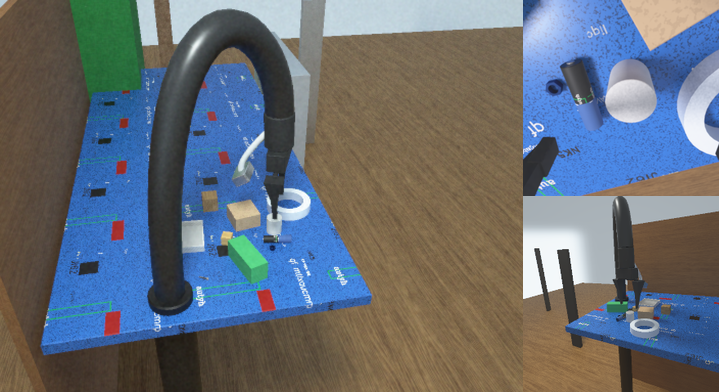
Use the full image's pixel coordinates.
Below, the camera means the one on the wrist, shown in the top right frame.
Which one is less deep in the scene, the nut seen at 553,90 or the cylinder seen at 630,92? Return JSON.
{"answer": "cylinder"}

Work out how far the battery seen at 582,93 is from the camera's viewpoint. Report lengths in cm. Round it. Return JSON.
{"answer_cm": 14}

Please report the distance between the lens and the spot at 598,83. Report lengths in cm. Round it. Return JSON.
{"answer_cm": 16}

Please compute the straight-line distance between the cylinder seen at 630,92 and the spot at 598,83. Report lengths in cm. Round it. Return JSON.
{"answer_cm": 5}

